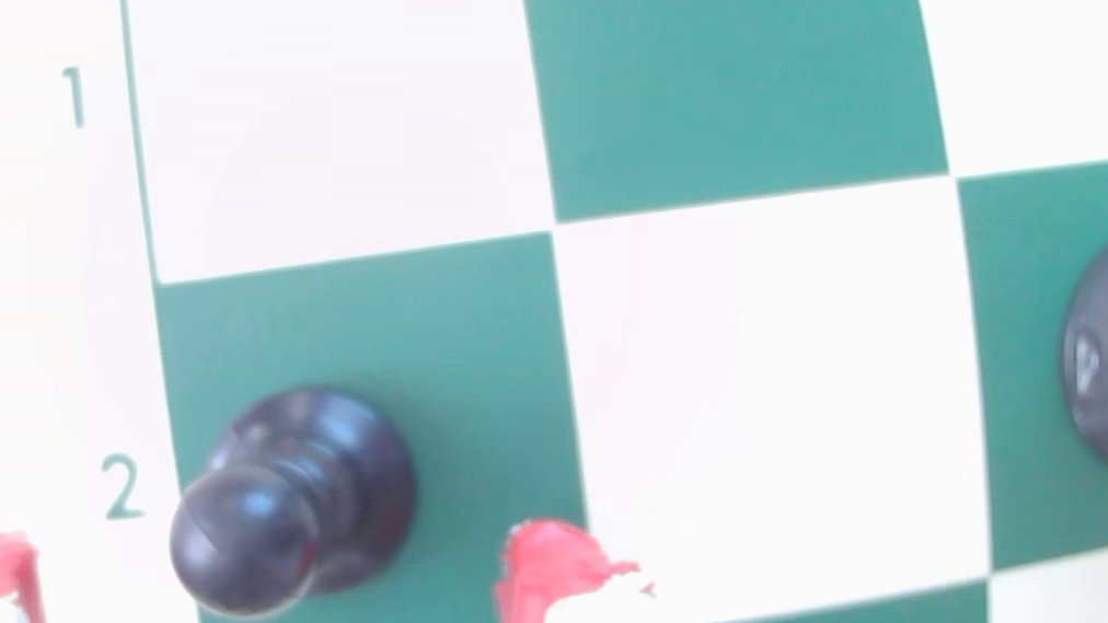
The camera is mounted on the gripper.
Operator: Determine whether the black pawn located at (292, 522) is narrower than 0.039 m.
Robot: Yes.
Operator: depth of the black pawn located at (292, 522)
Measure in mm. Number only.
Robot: 98
